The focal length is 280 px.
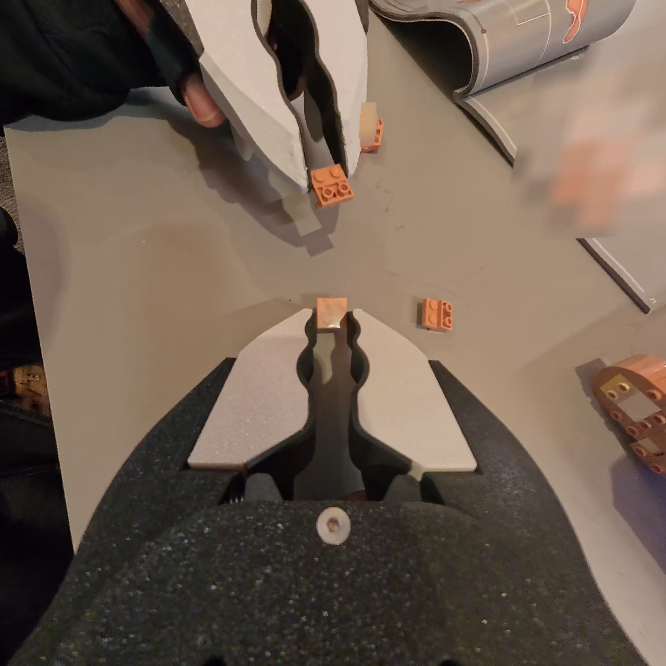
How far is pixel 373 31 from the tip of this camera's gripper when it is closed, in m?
0.262

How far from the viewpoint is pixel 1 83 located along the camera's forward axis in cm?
17.8

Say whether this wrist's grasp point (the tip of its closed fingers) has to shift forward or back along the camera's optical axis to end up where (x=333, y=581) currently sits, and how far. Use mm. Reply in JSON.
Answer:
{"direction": "back", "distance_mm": 101}

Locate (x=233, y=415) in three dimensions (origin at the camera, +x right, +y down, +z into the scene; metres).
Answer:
(-0.026, 0.022, 0.074)

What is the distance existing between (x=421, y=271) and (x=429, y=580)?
0.154m

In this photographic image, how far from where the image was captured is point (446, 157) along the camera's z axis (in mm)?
196

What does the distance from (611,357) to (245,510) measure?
0.200 m

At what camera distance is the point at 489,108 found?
199mm

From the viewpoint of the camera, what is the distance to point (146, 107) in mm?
213

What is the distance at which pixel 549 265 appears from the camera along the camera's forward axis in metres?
0.171

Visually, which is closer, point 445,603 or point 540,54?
point 445,603

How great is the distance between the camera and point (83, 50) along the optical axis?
16.8cm

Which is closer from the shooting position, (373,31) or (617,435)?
(617,435)

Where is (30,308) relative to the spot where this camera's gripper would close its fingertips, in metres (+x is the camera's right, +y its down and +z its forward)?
(-0.209, -0.007, 0.049)

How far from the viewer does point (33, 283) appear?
0.173 metres

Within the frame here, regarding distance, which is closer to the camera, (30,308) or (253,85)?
(253,85)

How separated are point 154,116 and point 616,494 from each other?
37.1cm

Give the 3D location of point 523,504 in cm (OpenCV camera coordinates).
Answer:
(3.9, 3.5, 5.7)

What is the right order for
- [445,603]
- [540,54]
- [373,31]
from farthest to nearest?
[373,31]
[540,54]
[445,603]

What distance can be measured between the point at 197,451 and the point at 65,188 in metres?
0.236

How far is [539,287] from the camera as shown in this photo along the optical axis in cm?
16.7

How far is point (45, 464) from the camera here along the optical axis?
0.173 m

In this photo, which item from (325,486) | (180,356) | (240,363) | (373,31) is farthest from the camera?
(373,31)

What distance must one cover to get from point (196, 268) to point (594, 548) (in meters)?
0.253

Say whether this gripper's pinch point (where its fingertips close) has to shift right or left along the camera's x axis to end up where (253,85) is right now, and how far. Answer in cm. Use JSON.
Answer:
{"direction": "left", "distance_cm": 3.0}

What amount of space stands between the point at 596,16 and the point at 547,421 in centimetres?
27.3

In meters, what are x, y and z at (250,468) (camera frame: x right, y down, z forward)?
(-0.019, 0.030, 0.063)
